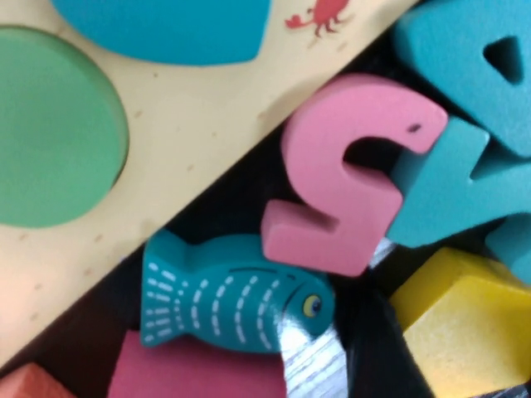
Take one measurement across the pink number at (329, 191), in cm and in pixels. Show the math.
Real span: about 3.9 cm
Edges: (289, 263), (391, 80)
Apparent span = sqrt((391 - 289)^2 + (263 - 80)^2) = 210 px
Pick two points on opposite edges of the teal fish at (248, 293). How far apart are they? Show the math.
Real span: about 3.8 cm
Edges: (142, 287), (334, 298)
Apparent span = sqrt((334 - 142)^2 + (298 - 287)^2) = 192 px
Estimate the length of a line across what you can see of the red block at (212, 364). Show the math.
Real span: about 3.6 cm
Edges: (117, 364), (283, 364)
Apparent span = 283 - 117 = 166 px
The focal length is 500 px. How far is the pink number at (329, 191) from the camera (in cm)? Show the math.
Depth = focal length * real span / apparent span = 500 * 3.9 / 210 = 9.3 cm
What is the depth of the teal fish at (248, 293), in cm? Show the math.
Depth = focal length * real span / apparent span = 500 * 3.8 / 192 = 9.9 cm
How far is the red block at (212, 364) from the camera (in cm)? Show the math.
Depth = focal length * real span / apparent span = 500 * 3.6 / 166 = 10.8 cm
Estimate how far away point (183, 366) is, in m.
0.107
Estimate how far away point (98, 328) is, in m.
0.116
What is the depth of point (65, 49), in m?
0.081
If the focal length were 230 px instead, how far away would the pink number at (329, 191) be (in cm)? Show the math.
Depth = focal length * real span / apparent span = 230 * 3.9 / 210 = 4.3 cm
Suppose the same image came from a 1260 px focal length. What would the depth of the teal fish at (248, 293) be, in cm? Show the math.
Depth = focal length * real span / apparent span = 1260 * 3.8 / 192 = 24.9 cm
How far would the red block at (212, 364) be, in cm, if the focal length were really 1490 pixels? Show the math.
Depth = focal length * real span / apparent span = 1490 * 3.6 / 166 = 32.3 cm
